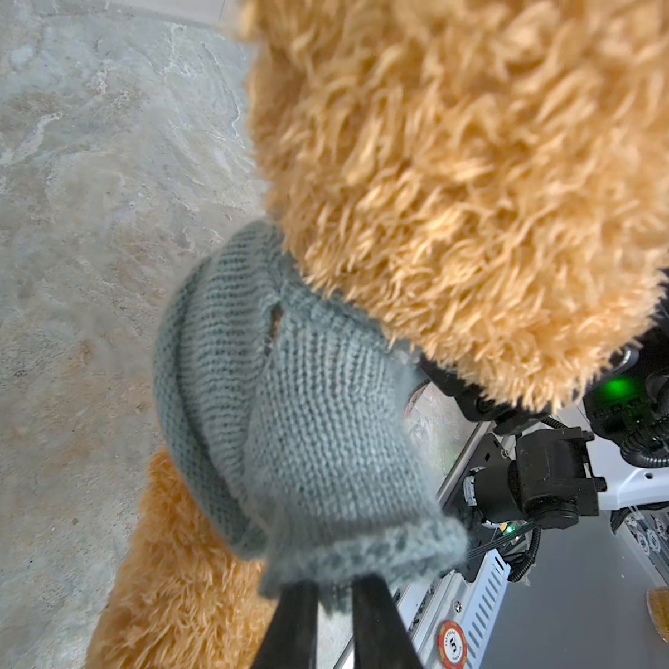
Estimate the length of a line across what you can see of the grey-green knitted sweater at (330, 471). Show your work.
Real size ~ 9.3 cm
Edge pixels: (191, 274), (407, 579)
Apparent size = sqrt((407 - 191)**2 + (579 - 274)**2) = 374 px
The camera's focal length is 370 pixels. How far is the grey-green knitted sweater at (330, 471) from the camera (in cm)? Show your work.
Depth = focal length * real size / apparent size = 370 * 9.3 / 374 = 9.2 cm
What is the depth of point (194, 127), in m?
0.480
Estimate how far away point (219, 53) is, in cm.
57.5
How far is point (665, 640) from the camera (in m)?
0.610
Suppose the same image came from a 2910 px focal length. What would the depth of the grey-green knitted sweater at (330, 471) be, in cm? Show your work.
Depth = focal length * real size / apparent size = 2910 * 9.3 / 374 = 72.4 cm
